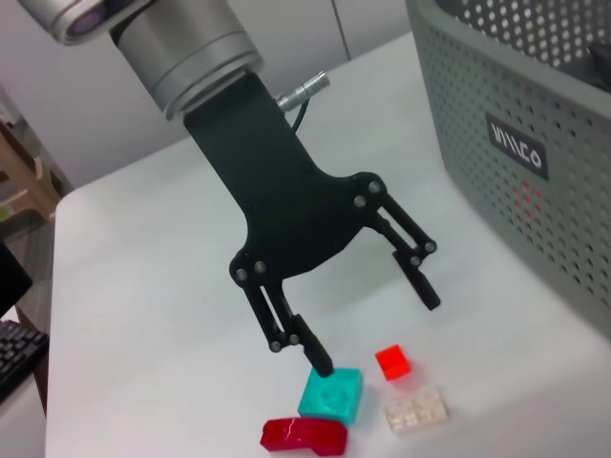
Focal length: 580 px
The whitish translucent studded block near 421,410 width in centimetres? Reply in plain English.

The width of the whitish translucent studded block near 421,410 is 1.8 cm.

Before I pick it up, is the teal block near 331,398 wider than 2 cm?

yes

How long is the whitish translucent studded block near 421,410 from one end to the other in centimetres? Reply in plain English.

In real life, the whitish translucent studded block near 421,410 is about 3.1 cm long.

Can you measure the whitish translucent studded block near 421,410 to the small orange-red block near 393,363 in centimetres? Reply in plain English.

The straight-line distance between the whitish translucent studded block near 421,410 and the small orange-red block near 393,363 is 3.1 cm.

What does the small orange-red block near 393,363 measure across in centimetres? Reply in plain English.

The real-world width of the small orange-red block near 393,363 is close to 1.6 cm.

